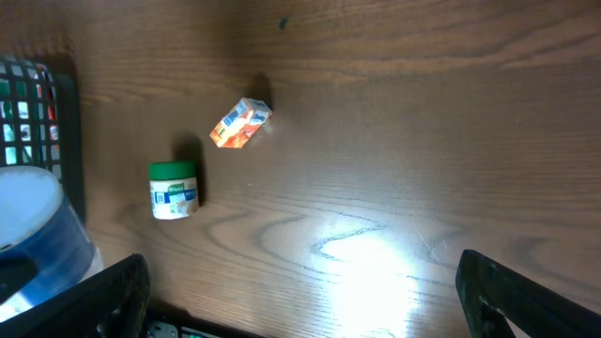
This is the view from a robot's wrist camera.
Question: Need to know how much deeper point (201, 307) is than point (339, 195). Report lengths in cm.
Answer: 11.7

Question: What's the camera depth reading for point (481, 104)? Report lengths in cm.
Answer: 33.0

Question: What's the camera depth reading for point (565, 18)? Report lengths in cm.
Answer: 29.5

Question: Find the distance between point (75, 95) and point (565, 18). Report lengths in cm.
Answer: 74.5

Question: Which of point (502, 298) and point (75, 95) is at the greater distance from the camera?
Answer: point (75, 95)

Question: What is the direct line distance between point (442, 92) and point (502, 298)? Report lengths in cm.
Answer: 31.5

Question: how far point (201, 307) from point (339, 195)
Report lengths in cm.
Answer: 32.2

